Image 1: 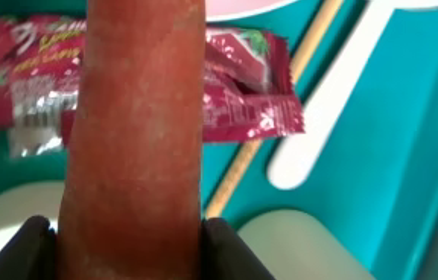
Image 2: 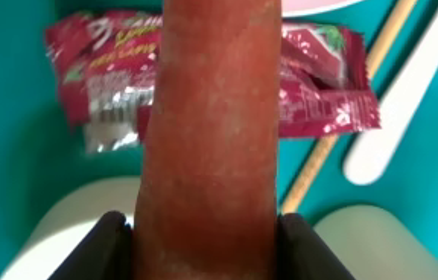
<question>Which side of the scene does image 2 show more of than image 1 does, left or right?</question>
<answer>left</answer>
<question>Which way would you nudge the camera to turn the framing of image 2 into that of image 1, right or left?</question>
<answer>right</answer>
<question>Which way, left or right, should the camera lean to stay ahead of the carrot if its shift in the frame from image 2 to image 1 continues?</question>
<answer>left</answer>
